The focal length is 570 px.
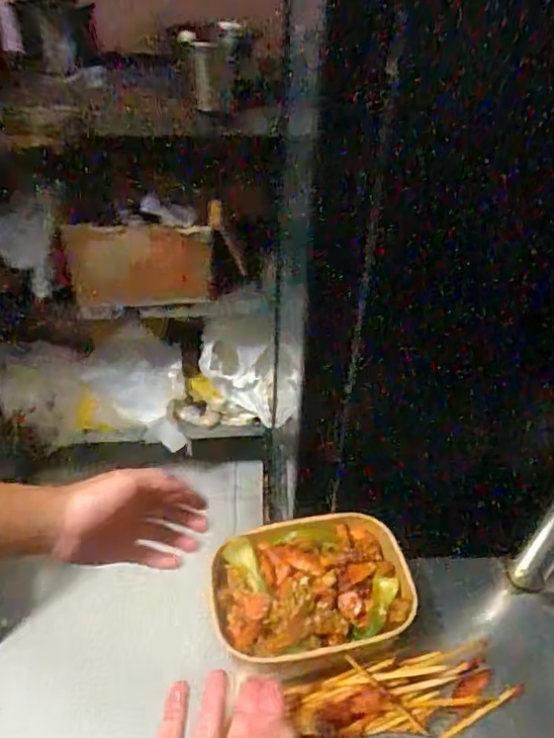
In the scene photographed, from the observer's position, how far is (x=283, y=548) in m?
0.530

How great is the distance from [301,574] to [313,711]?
105mm

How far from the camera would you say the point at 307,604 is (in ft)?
1.575

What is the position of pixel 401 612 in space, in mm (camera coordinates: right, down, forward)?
(105, 205, 480)

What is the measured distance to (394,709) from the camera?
1.529 ft

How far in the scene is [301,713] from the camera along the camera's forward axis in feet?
1.511

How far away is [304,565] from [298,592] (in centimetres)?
3.2

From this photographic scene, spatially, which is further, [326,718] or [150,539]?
[150,539]

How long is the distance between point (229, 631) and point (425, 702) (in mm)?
173

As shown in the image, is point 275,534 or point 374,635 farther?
point 275,534

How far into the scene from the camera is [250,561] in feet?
1.688

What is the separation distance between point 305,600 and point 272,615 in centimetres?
3.1

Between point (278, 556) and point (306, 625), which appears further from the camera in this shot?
point (278, 556)

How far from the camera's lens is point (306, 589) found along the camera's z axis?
0.488m

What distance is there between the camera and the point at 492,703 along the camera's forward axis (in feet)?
1.597

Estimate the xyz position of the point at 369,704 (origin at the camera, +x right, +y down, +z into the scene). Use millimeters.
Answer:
(76, 274, 467)

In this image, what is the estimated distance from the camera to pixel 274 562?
0.520 m

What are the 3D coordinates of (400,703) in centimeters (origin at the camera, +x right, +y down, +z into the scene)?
(10.2, 27.5, 46.9)

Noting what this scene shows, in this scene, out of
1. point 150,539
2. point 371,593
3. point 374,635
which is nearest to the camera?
point 374,635

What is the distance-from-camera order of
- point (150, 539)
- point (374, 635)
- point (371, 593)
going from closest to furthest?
1. point (374, 635)
2. point (371, 593)
3. point (150, 539)

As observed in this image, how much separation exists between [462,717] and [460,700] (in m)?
0.013

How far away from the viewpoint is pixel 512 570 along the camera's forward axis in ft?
1.900

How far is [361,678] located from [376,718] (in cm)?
3.0
